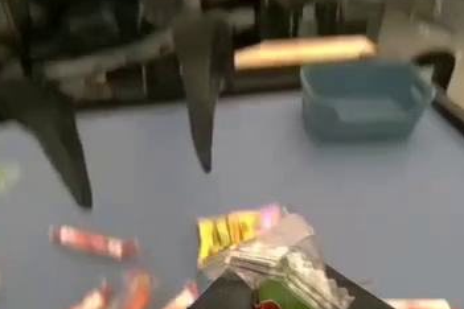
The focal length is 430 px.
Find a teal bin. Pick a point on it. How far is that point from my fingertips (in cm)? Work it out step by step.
Where the fingertips would meet: pixel (283, 272), depth ≈ 10.9 cm
Teal bin: pixel (366, 93), depth ≈ 58.6 cm
Ahead = object depth - fingertip depth = 58.6 - 10.9 = 47.7 cm
Right of the fingertips ≈ 16.0 cm
Down from the fingertips ≈ -16.5 cm
Distance = sqrt(ahead^2 + right^2 + down^2) = sqrt(47.7^2 + 16.0^2 + (-16.5)^2) = 52.9 cm
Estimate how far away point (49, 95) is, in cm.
23.5
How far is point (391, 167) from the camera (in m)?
0.49
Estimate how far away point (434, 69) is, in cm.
66.8
